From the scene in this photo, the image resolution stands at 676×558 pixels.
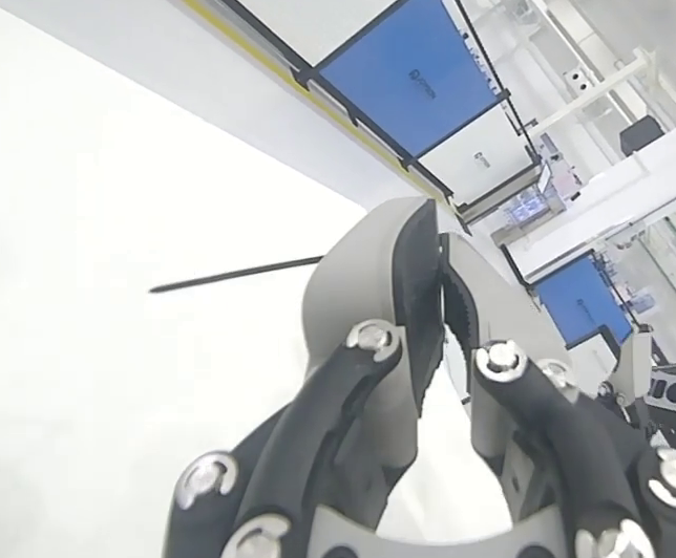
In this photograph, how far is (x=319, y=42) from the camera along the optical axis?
94.54 inches

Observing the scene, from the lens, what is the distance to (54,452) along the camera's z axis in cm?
27.2

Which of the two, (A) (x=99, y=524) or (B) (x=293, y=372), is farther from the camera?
(B) (x=293, y=372)

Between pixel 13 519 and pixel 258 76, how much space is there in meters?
2.282

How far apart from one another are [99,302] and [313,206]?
0.359m

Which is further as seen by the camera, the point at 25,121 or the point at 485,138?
the point at 485,138

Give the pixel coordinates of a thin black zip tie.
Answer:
(235, 275)

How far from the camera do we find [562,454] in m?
0.070

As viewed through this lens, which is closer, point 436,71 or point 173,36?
point 173,36

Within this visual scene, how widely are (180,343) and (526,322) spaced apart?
1.021 ft

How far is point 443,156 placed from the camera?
3570mm

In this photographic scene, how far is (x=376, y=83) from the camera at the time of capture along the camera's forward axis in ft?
8.993

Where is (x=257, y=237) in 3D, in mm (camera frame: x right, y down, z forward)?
(-80, -43, 513)

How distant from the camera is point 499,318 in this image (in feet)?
0.337

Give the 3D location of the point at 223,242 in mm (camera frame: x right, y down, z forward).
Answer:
(-102, -34, 465)

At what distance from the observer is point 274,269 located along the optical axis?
1.691ft

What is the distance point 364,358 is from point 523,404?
0.030 m

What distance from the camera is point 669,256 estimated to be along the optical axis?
4.441 metres
